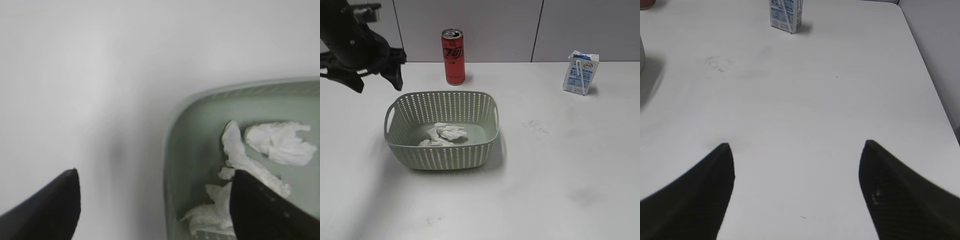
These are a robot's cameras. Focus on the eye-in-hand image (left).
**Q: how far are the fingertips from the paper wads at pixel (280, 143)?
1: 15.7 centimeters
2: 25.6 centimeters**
1

